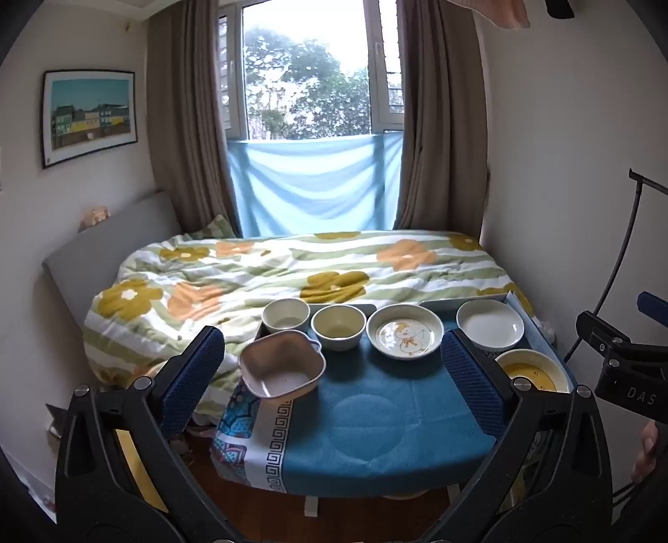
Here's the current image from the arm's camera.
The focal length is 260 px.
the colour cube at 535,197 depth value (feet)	No colour cube in this image
depth to the flowered quilt at 292,272 (feet)	4
true distance the spot at 366,143 to the cream bowl at 337,326 (feet)	4
dist the spot at 390,97 to the spot at 476,201 (feet)	3
plain white plate (x, y)	489,323
